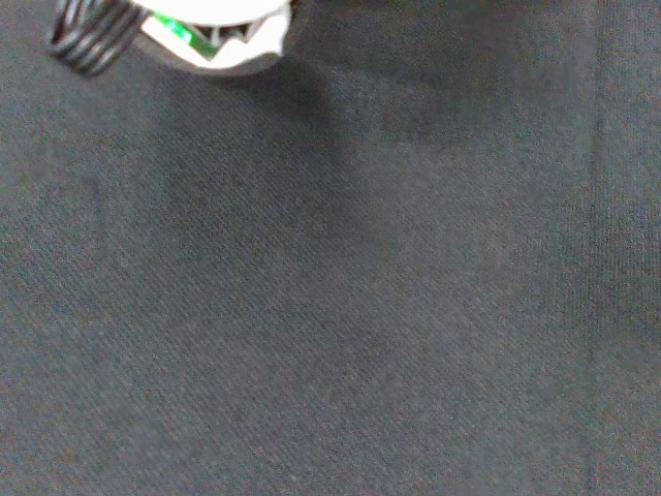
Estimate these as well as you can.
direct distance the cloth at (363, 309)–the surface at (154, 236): 0.039 m.
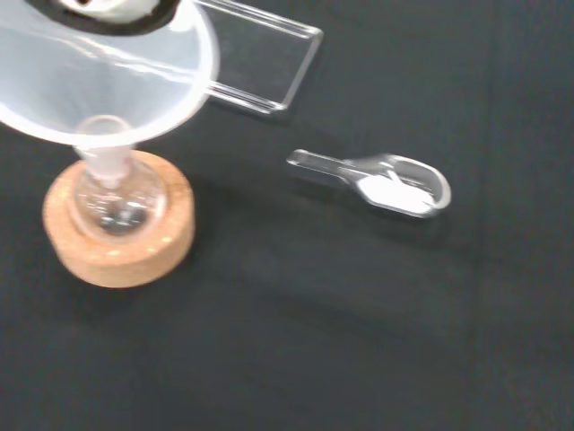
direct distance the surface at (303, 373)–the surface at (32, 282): 0.158 m.
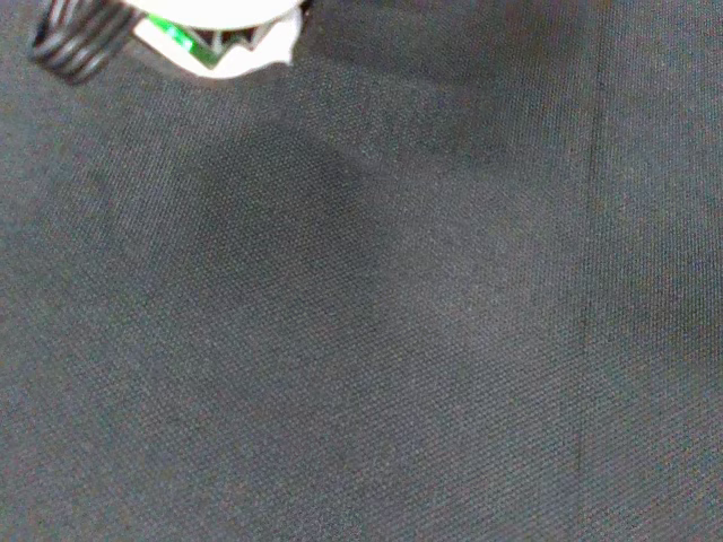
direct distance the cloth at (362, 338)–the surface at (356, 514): 0.029 m.
